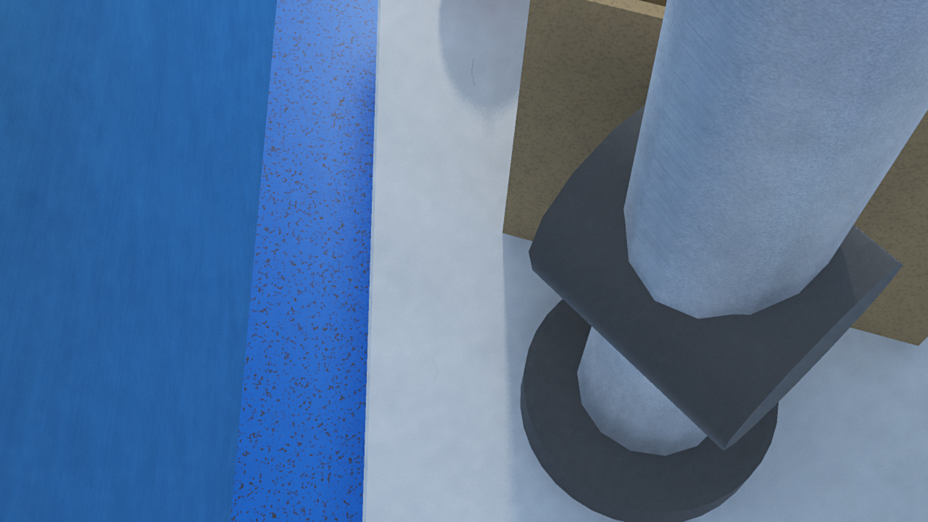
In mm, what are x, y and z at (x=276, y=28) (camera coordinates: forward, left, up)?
(1640, 289, 358)

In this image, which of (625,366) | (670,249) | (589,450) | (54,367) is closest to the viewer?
(670,249)

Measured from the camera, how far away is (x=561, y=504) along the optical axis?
587 millimetres

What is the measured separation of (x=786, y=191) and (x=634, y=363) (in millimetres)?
160

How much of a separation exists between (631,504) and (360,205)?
3.239ft

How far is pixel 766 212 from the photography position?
333 millimetres

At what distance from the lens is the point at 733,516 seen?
586 mm

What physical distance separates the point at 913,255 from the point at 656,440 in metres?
0.169

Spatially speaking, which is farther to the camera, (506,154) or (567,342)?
(506,154)

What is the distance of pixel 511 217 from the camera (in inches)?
25.56

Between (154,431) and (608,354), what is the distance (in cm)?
54.6

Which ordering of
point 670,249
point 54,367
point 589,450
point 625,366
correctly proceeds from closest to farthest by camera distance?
point 670,249 → point 625,366 → point 589,450 → point 54,367

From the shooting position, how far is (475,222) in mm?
671

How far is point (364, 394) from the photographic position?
1.358 m

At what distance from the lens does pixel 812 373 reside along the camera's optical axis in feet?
2.062

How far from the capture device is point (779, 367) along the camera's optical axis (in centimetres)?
40.1

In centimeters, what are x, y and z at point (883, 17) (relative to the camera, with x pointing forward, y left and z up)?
(24.4, -9.6, 5.6)

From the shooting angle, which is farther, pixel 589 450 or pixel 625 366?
pixel 589 450

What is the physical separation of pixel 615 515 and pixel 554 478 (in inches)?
1.50

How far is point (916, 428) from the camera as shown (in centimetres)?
61.4

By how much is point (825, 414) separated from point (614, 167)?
26.8cm

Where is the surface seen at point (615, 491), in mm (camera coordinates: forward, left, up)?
(555, -79, -120)

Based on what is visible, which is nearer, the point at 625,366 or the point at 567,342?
the point at 625,366
